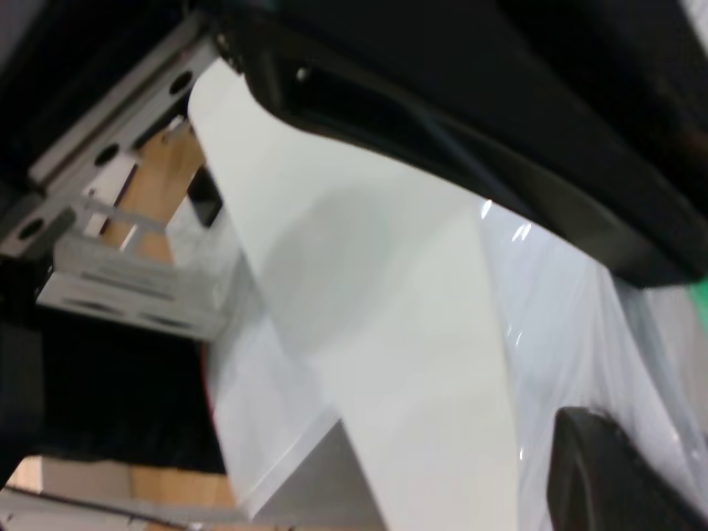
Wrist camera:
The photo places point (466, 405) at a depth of 36.3 cm.
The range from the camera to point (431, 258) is 40.6 cm.
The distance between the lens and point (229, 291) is 119.4 cm.
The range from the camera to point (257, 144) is 59.3 cm.
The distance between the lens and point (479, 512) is 34.2 cm.
